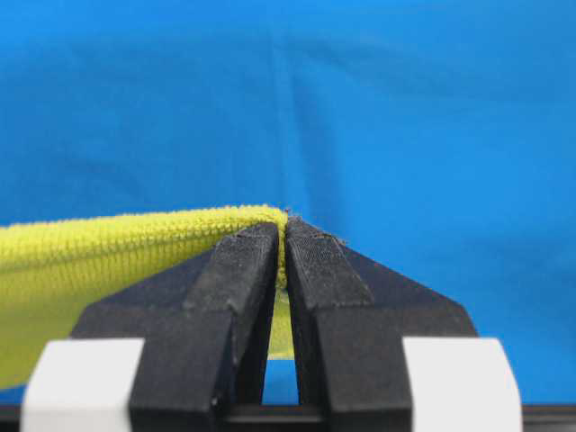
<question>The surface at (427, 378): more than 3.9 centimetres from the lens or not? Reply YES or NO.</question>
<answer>YES.</answer>
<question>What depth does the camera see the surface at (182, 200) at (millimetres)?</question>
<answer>295 millimetres.</answer>
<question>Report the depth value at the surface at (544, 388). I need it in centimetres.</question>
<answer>26.1 centimetres.</answer>
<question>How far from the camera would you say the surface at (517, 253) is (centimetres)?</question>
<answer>28.5 centimetres.</answer>
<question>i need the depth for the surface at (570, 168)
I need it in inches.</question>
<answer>11.7 inches.</answer>
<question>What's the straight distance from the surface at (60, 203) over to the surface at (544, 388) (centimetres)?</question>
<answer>25.3 centimetres.</answer>
